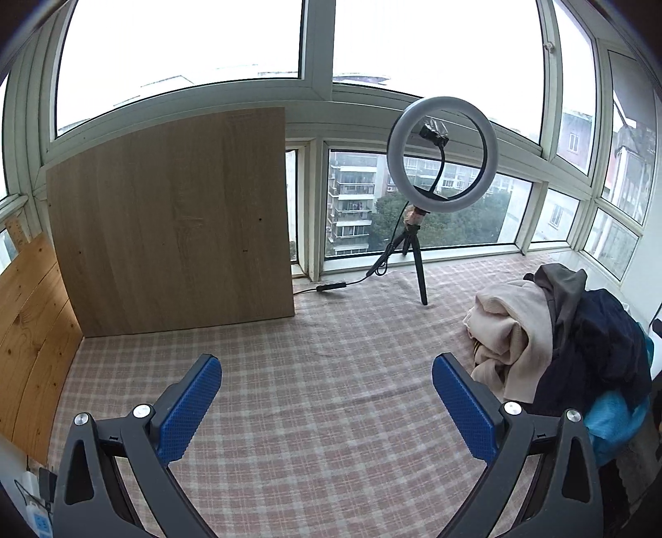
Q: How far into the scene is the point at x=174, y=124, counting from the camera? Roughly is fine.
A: Approximately 31cm.
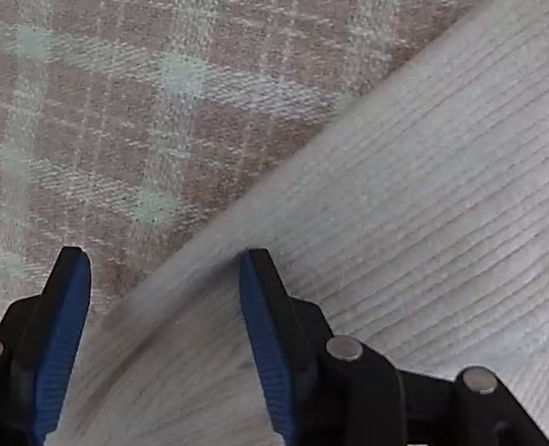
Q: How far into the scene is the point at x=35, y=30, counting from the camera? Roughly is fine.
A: Approximately 12cm.
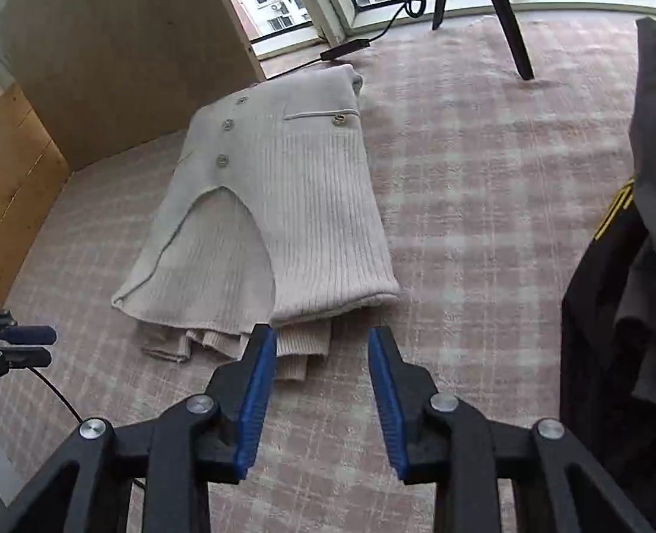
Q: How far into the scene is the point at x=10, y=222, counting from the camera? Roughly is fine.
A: Approximately 54cm.
